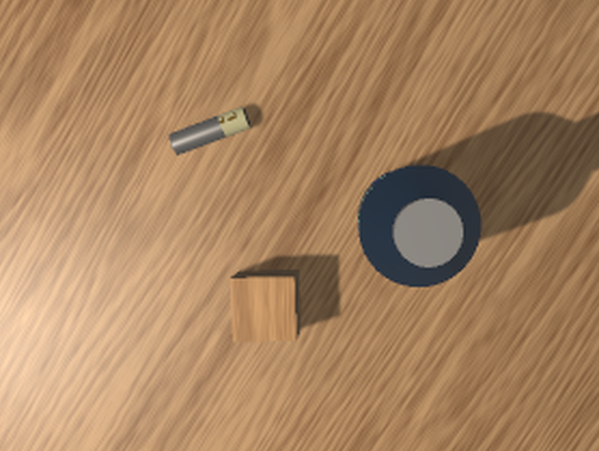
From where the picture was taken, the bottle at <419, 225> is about 33.6cm away.
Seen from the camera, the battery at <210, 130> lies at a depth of 48.6cm.
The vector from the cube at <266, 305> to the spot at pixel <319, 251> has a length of 5.8cm.
